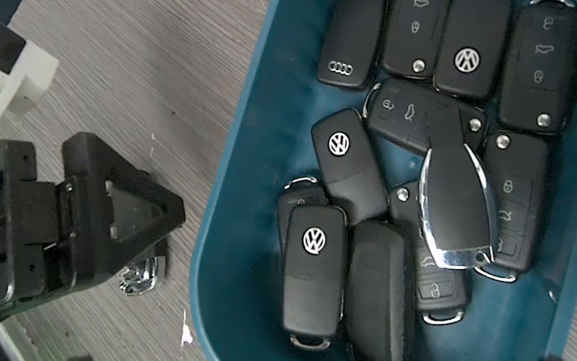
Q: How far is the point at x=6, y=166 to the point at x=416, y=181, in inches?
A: About 7.7 inches.
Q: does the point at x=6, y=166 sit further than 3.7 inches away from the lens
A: Yes.
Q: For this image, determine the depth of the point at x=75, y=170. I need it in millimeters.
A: About 231 millimeters.
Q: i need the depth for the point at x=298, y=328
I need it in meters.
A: About 0.238 meters.
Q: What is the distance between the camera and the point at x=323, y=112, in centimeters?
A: About 27.2 centimeters.
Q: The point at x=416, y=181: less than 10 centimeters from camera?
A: No.
